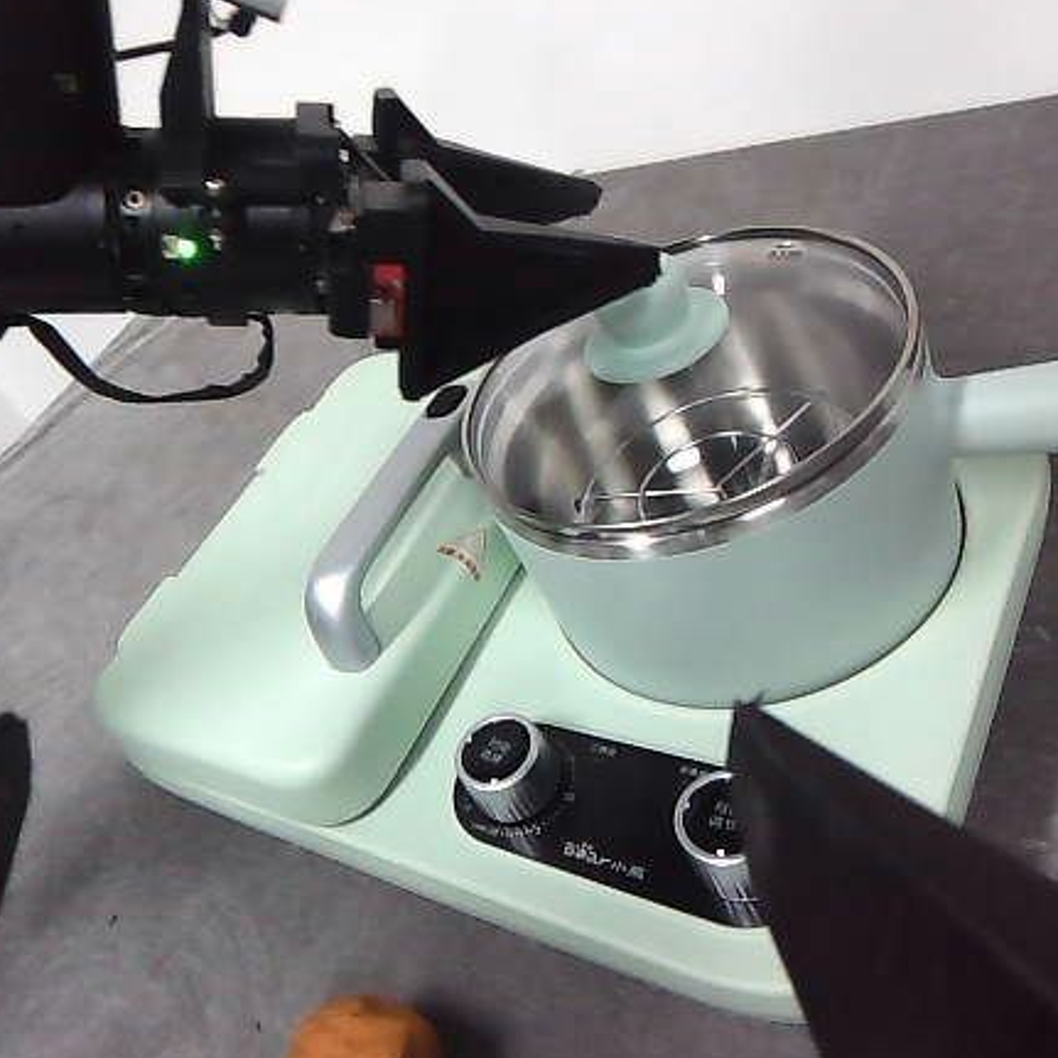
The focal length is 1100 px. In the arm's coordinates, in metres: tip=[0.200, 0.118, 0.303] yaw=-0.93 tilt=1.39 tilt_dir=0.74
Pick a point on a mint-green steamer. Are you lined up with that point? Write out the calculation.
Mint-green steamer: at (749, 592)
Going straight down, the gripper lands: below the image
Gap right in the image ≈ 0.042 m
Gap up in the image ≈ 0.182 m
Image right, in the arm's axes = (cos(yaw), sin(yaw)) = (cos(-0.93), sin(-0.93)) = (0.598, -0.802)
Image up, in the arm's axes = (-sin(yaw), cos(yaw)) = (0.802, 0.598)
Move = gap right * image right + gap up * image up = 0.042 * (0.598, -0.802) + 0.182 * (0.802, 0.598) = (0.171, 0.075) m
Goal = tip + move = (0.200, 0.118) + (0.171, 0.075) = (0.371, 0.193) m
Length of the move = sqrt(0.171^2 + 0.075^2) = 0.187 m
Lined up (within 0.02 m)? 0.187 >= 0.02, so no
